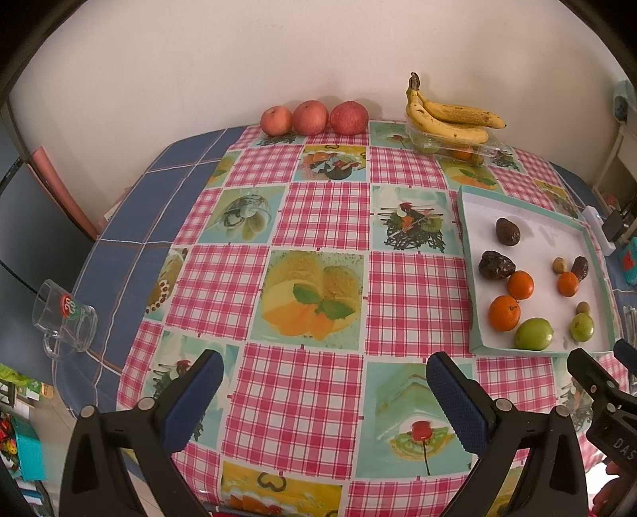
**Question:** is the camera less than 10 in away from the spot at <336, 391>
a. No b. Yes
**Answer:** b. Yes

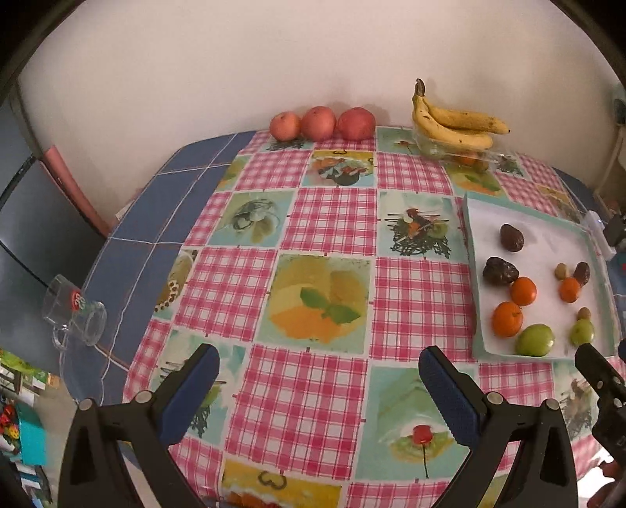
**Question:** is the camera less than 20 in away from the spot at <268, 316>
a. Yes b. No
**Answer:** a. Yes

